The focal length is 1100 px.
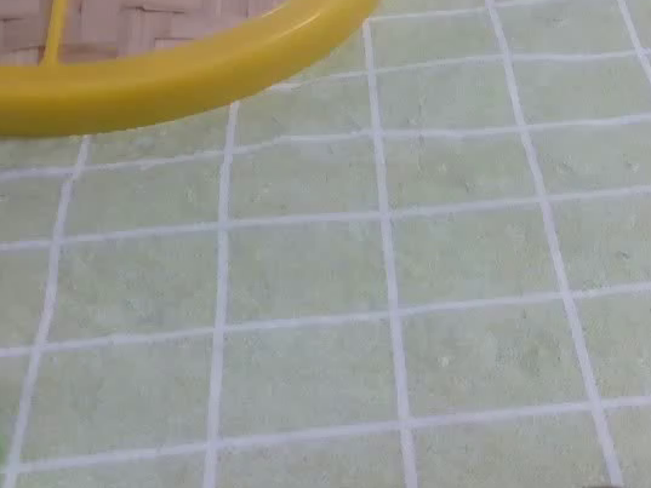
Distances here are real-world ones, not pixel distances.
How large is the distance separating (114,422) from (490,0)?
23.2cm

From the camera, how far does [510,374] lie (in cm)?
28.3

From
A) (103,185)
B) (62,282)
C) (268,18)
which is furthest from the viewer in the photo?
(268,18)

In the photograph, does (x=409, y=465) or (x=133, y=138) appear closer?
(x=409, y=465)

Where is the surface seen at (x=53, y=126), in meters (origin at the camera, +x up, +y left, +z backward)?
(0.039, 0.091, -0.384)

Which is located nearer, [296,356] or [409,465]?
[409,465]

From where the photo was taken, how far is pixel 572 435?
0.266 m

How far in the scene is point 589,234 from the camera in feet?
1.051

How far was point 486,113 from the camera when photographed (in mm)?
372

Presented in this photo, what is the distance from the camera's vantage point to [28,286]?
13.00 inches

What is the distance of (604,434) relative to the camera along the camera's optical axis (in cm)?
26.5

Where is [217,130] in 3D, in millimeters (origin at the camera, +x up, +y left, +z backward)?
(38, 36, -380)

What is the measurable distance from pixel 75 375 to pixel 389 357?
8.4 centimetres

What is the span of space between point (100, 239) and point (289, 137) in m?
0.072

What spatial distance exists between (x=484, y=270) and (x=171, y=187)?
10.8 cm

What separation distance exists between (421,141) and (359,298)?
0.247 ft

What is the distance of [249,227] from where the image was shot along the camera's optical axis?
34.0 cm

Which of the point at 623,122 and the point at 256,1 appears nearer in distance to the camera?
the point at 623,122

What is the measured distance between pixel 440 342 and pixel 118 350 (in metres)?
0.088

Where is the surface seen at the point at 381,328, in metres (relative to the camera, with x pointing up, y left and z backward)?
(-0.023, -0.015, -0.301)

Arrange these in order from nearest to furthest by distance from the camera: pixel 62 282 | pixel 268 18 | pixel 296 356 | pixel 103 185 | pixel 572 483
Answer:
pixel 572 483, pixel 296 356, pixel 62 282, pixel 103 185, pixel 268 18

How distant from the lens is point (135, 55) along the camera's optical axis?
1.273ft

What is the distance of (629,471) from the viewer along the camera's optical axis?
25.6 cm
